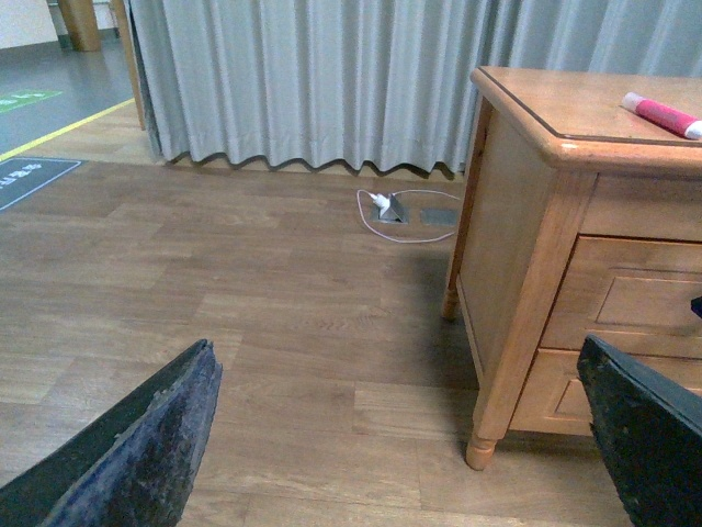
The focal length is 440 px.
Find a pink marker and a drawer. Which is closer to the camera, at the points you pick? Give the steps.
Pink marker: at (676, 121), depth ≈ 38.7 cm
Drawer: at (627, 291), depth ≈ 46.1 cm
Comparison: 38.7 < 46.1
Closer to the camera: pink marker
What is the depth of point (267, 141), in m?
1.659
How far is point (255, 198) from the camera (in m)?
1.511
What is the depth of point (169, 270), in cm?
111.6
